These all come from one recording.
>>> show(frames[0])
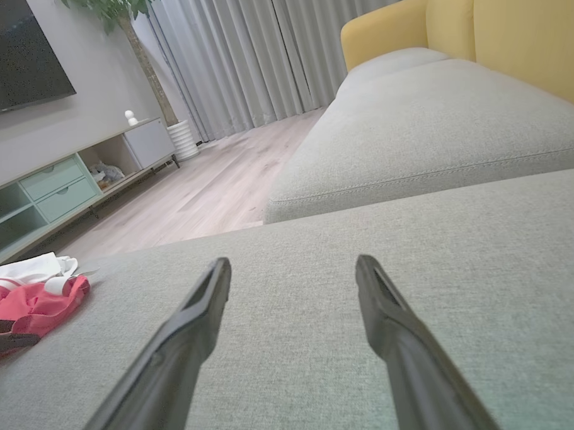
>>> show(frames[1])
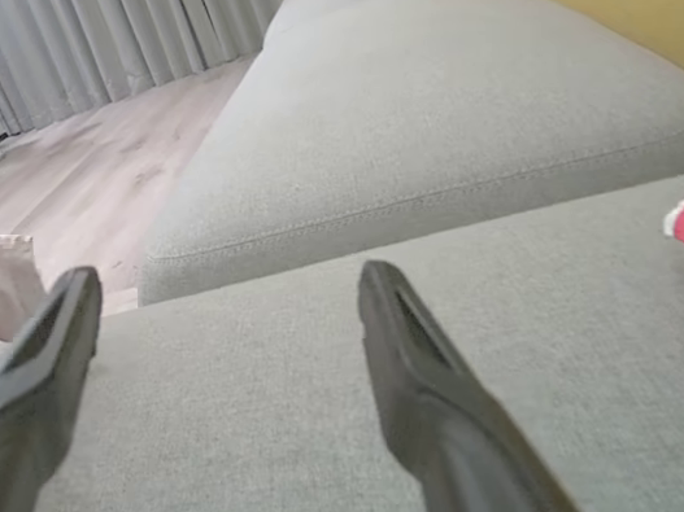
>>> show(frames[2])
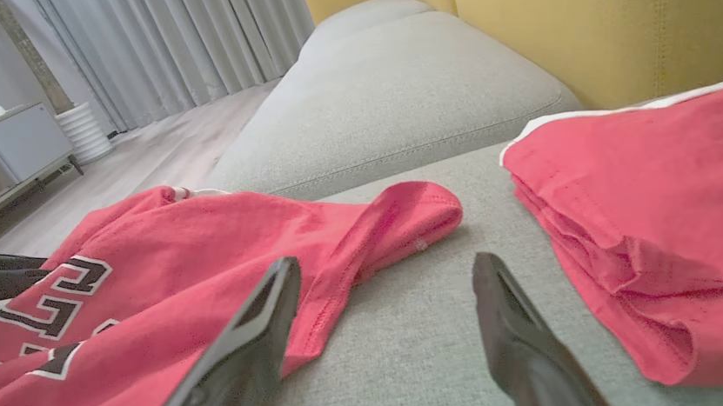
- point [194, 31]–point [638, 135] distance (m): 3.70
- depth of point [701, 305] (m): 0.15
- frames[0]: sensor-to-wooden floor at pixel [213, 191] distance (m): 1.95
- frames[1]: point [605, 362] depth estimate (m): 0.27
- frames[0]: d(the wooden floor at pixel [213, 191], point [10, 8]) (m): 1.88
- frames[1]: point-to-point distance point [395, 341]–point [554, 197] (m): 0.48
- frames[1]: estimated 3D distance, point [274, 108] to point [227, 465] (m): 0.62
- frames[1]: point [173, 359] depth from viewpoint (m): 0.34
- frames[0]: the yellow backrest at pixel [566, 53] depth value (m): 0.59
